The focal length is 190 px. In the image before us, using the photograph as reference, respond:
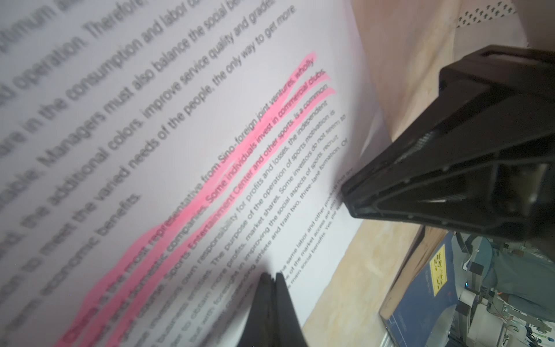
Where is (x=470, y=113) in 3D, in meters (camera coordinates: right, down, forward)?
(0.095, -0.027, 0.092)

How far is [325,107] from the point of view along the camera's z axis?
97 millimetres

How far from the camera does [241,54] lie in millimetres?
66

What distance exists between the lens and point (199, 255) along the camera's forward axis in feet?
0.234

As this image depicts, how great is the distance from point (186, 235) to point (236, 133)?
1.48 inches

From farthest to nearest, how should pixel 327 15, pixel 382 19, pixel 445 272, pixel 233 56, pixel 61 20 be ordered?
pixel 445 272, pixel 382 19, pixel 327 15, pixel 233 56, pixel 61 20

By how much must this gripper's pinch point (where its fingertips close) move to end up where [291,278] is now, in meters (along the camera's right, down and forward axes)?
(0.012, 0.003, 0.012)

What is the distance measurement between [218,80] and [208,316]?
84mm

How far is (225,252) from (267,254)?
0.022 m

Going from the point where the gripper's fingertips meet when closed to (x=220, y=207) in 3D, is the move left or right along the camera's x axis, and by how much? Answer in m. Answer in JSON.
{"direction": "left", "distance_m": 0.018}

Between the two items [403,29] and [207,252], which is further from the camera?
[403,29]

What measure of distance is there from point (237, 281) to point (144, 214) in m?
0.047

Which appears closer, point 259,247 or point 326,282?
point 259,247

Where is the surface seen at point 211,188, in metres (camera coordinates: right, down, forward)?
(-0.021, 0.005, 0.069)

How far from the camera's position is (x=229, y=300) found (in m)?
0.083

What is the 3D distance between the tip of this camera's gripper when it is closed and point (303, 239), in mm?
28

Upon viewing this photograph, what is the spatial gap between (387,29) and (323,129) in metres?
0.078

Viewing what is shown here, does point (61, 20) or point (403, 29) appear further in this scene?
point (403, 29)

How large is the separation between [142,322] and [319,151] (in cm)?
9.5

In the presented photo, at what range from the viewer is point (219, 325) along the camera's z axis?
0.082 m

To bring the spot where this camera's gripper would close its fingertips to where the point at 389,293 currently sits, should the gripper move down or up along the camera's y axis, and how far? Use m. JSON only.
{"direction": "down", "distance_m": 0.074}

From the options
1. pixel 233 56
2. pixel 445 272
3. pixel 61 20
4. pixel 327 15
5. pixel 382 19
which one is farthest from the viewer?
pixel 445 272

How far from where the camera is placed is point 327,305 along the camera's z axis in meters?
0.142

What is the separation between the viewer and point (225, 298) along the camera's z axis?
0.268ft

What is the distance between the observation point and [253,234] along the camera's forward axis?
8.5 cm

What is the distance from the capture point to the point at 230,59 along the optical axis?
64 millimetres

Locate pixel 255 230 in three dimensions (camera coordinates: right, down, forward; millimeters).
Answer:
(-7, 23, 85)
